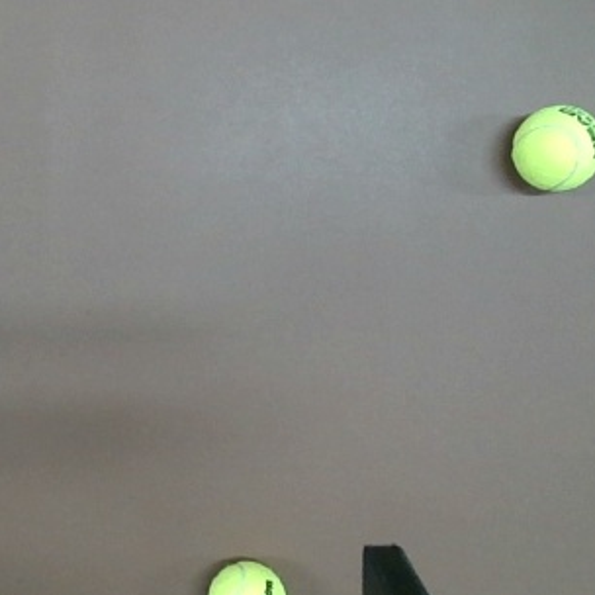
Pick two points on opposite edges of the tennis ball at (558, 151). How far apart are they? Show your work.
Real size: about 6.5 cm
Opposite edges: (558, 106), (558, 190)
Size in the image = 190 - 106 = 84 px
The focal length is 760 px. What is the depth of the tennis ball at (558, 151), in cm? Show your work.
Distance = focal length * real size / size in the image = 760 * 6.5 / 84 = 58.8 cm
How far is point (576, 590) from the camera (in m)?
0.67
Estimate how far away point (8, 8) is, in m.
0.63
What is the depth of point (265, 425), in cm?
66.2
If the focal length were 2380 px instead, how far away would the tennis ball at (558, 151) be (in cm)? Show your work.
Distance = focal length * real size / size in the image = 2380 * 6.5 / 84 = 184.2 cm
